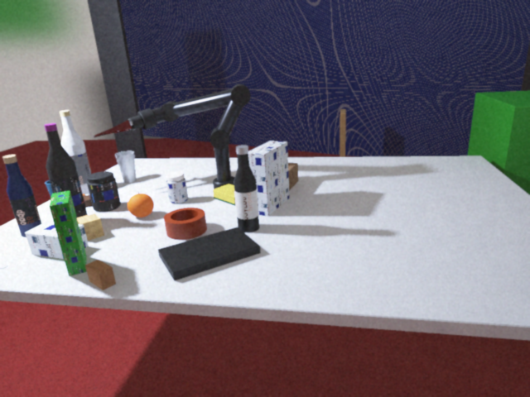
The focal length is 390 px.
Of the bottle at (21,197) and the box at (207,252), the one farther from the camera is the bottle.
For point (113,4) versus point (198,329), the deeper object is point (113,4).
The estimated depth of point (251,222) from the camera is 103 centimetres.
A string stretched from the box at (207,252) to point (113,4) would measure 211 centimetres.
In camera coordinates, point (141,356) has a depth of 165 centimetres.
Looking through the camera, point (7,217) is about 327 centimetres away.
Judging by eye, point (301,164) is 163 centimetres from the camera.
Judging by eye, point (84,231) is 101 centimetres from the camera.
